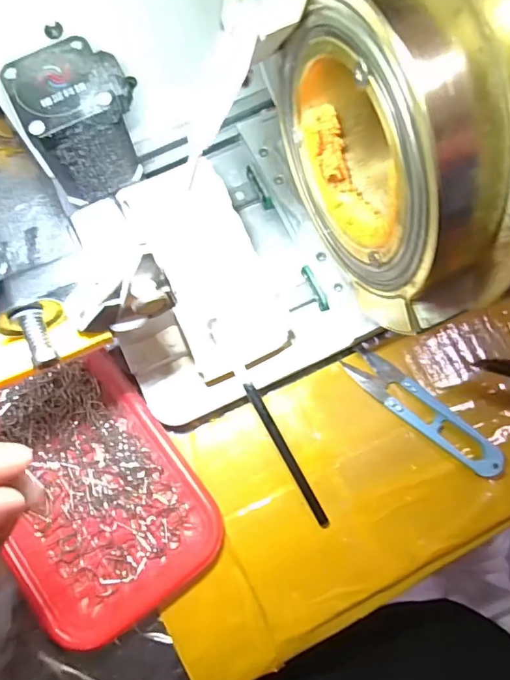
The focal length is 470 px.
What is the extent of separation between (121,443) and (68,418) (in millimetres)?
36

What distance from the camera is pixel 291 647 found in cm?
24.7

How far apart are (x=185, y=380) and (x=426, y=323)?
0.480ft

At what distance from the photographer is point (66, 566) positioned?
24.9cm

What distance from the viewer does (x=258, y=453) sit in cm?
26.6

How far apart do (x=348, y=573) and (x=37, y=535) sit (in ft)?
0.577

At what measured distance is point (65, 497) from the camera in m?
0.259

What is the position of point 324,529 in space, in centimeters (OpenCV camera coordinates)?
(3.9, 10.6, 25.8)

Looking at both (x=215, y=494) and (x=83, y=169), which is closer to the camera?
(x=83, y=169)

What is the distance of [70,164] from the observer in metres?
0.222

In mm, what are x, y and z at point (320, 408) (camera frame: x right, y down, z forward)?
(38, 41, 277)

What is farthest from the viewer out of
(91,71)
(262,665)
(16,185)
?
(16,185)

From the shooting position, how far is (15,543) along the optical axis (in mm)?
243

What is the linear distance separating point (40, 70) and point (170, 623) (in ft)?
0.917

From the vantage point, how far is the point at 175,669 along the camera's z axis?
0.240 m

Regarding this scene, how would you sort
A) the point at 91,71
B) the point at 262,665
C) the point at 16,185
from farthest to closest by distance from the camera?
the point at 16,185, the point at 262,665, the point at 91,71

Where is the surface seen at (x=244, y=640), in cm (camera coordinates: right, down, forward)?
(-0.6, 16.3, 24.5)

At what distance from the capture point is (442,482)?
26.7 cm

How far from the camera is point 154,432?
259 mm

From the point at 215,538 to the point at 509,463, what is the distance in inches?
6.89

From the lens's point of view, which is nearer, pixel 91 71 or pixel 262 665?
pixel 91 71

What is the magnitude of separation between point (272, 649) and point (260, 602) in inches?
0.98

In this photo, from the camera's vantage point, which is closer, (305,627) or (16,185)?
(305,627)
